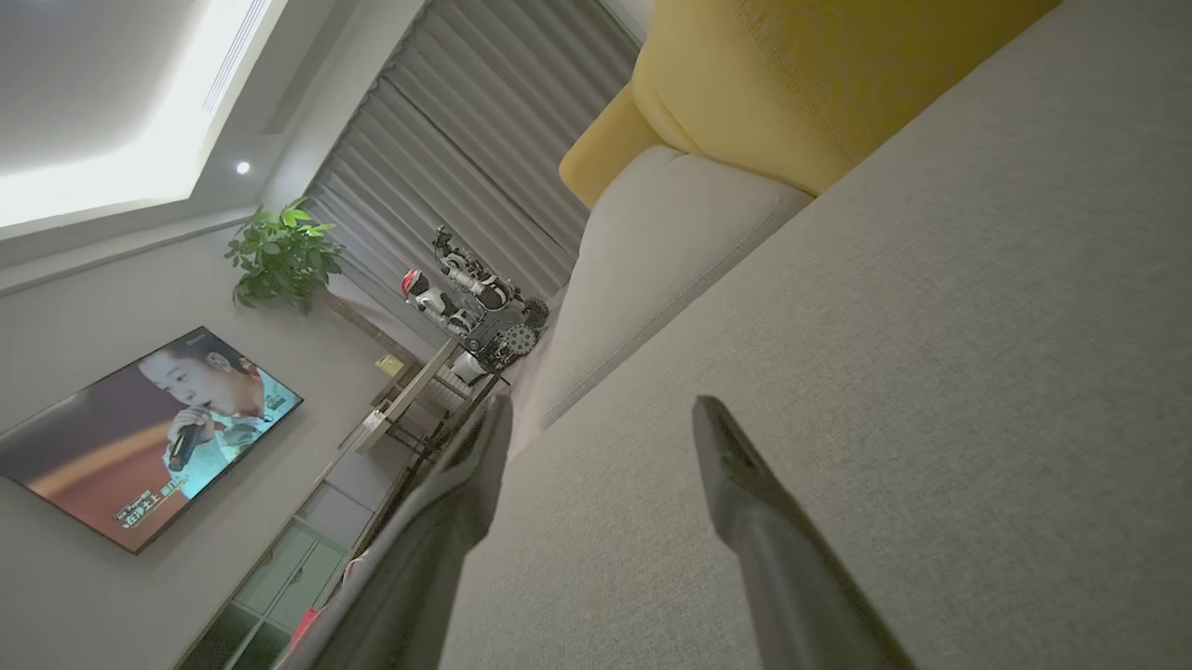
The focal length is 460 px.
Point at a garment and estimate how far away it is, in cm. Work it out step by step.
Location: (221, 449)
Endpoints: (173, 481), (280, 384)
Span in the image = sqrt((280 - 173)**2 + (481 - 384)**2) = 144 px
Physical span ~ 78.8 cm
Depth = focal length * physical span / span in the image = 460 * 78.8 / 144 = 251.7 cm
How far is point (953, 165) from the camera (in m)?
0.29
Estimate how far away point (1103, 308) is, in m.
0.17
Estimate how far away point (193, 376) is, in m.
2.44
